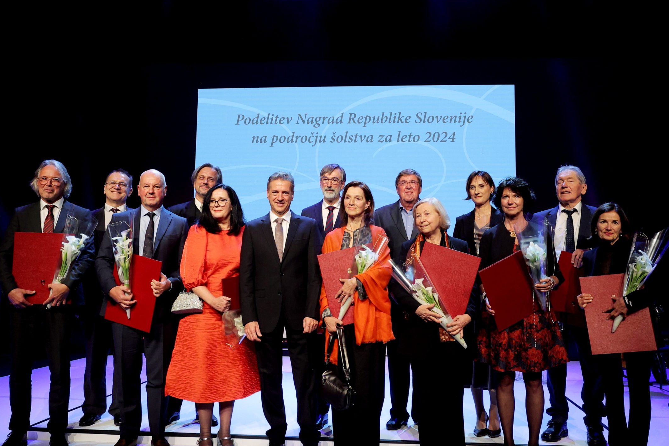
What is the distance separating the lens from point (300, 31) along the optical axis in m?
6.79

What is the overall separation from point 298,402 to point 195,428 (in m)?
0.91

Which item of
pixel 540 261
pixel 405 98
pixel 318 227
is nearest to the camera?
pixel 540 261

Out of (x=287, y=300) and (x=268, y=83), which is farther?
(x=268, y=83)

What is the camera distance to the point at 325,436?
342cm

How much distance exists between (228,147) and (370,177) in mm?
1812

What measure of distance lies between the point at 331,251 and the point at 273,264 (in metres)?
0.34

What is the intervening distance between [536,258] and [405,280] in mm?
694

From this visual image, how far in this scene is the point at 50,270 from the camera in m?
3.26

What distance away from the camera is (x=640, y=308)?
300cm

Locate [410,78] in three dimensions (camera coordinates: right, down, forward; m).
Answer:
(0.95, -1.82, 6.88)

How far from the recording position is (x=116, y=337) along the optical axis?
3.28 m

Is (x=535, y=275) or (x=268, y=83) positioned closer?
(x=535, y=275)

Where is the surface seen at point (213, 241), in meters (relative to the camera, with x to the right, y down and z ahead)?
(-0.71, 0.11, 3.20)

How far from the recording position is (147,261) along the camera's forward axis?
315 cm

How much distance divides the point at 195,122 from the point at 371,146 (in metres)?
2.36

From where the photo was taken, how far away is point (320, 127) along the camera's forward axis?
6.68 meters

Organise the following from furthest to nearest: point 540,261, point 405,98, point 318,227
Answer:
1. point 405,98
2. point 318,227
3. point 540,261

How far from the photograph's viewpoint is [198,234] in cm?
320

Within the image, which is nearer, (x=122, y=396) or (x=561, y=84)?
(x=122, y=396)

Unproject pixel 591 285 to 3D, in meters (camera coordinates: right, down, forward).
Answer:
(1.42, 0.35, 3.03)

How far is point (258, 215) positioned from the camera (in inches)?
260

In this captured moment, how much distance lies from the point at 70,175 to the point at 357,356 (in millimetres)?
5620
